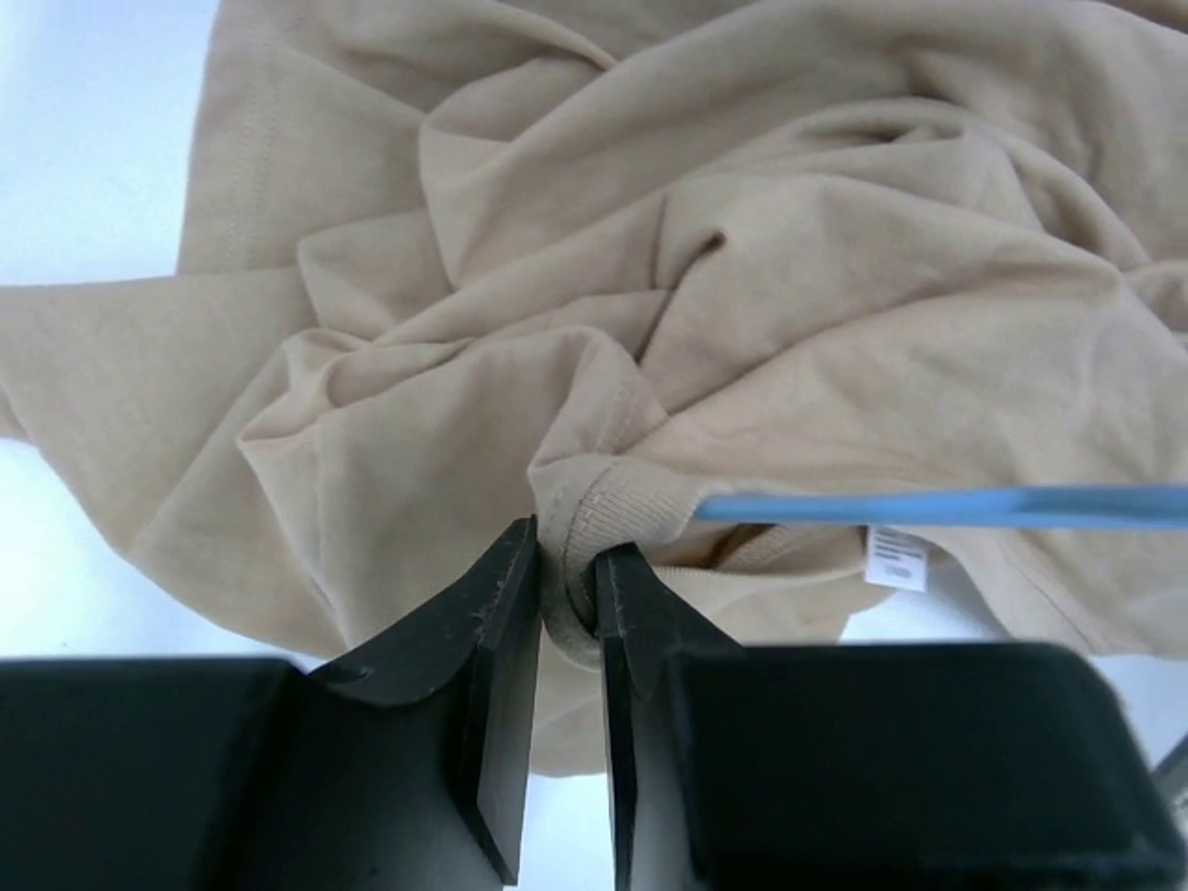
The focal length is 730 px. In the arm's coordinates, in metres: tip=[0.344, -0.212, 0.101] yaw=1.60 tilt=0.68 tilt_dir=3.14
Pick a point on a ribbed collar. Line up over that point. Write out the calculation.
Ribbed collar: at (598, 498)
Spot straight below the gripper: (568, 536)
Error right in the picture: about 0.006 m
Error up in the picture: about 0.011 m
Picture right, in the arm's axes = (cos(yaw), sin(yaw)) = (cos(1.60), sin(1.60)) = (-0.029, 1.000)
Picture up, in the arm's axes = (-sin(yaw), cos(yaw)) = (-1.000, -0.029)
Move = error right * picture right + error up * picture up = 0.006 * (-0.029, 1.000) + 0.011 * (-1.000, -0.029) = (-0.011, 0.006) m
Goal = tip + move = (0.344, -0.212) + (-0.011, 0.006) = (0.333, -0.206) m
Distance to move = sqrt((-0.011)^2 + 0.006^2) = 0.013 m
Lined up to begin with (within 0.02 m)? 0.013 < 0.02, so yes
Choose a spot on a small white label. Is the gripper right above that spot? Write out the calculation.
Small white label: at (895, 554)
Spot straight below the gripper: (568, 536)
Error right in the picture: about 0.089 m
Error up in the picture: about -0.022 m
Picture right, in the arm's axes = (cos(yaw), sin(yaw)) = (cos(1.60), sin(1.60)) = (-0.029, 1.000)
Picture up, in the arm's axes = (-sin(yaw), cos(yaw)) = (-1.000, -0.029)
Move = error right * picture right + error up * picture up = 0.089 * (-0.029, 1.000) + (-0.022) * (-1.000, -0.029) = (0.019, 0.090) m
Goal = tip + move = (0.344, -0.212) + (0.019, 0.090) = (0.363, -0.122) m
Distance to move = sqrt(0.019^2 + 0.090^2) = 0.092 m
Lined up (within 0.02 m)? 0.092 >= 0.02, so no
